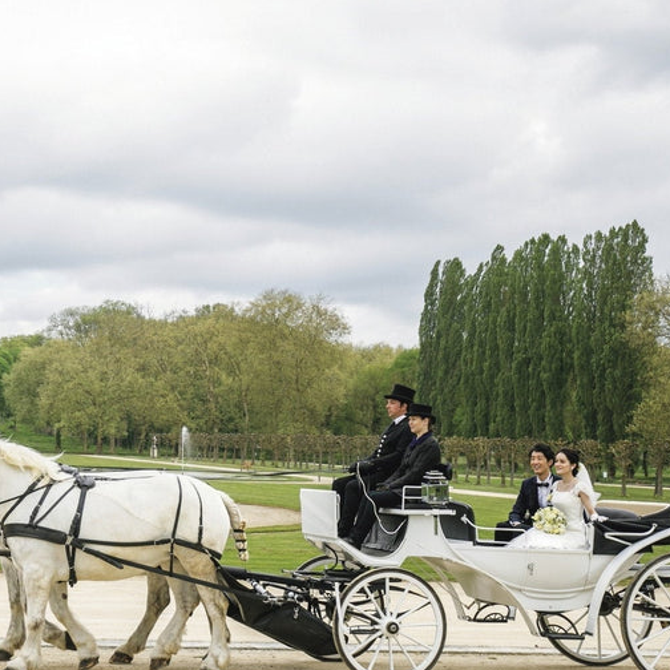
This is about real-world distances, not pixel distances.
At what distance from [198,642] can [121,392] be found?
67.2 m

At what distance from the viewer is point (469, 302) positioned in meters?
71.0

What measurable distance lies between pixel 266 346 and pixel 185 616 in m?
65.1

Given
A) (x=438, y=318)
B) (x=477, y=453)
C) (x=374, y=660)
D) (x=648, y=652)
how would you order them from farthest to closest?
(x=438, y=318) > (x=477, y=453) > (x=648, y=652) > (x=374, y=660)

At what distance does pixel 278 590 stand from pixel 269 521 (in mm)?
18219

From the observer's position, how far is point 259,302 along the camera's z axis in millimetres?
75749

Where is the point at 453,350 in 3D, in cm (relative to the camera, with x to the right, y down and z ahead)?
(707, 90, 7112)

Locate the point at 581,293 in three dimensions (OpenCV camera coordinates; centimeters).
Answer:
(1274, -218, 6186)

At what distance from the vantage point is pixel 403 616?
370 inches

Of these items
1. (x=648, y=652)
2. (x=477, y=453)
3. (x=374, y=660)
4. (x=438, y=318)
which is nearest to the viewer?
(x=374, y=660)

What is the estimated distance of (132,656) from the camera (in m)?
10.00

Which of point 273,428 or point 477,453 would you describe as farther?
point 273,428

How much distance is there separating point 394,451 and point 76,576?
276 centimetres

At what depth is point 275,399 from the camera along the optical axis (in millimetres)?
74919

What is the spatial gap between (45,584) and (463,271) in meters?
64.3

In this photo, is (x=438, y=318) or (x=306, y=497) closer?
(x=306, y=497)

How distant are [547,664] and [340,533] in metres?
2.49

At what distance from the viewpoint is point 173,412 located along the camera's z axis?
77.6 m

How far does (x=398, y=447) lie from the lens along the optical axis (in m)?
10.0

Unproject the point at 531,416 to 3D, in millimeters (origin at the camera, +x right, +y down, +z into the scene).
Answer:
(10275, 4272, 63050)

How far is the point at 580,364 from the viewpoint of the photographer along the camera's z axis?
197 feet

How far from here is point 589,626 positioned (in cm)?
953
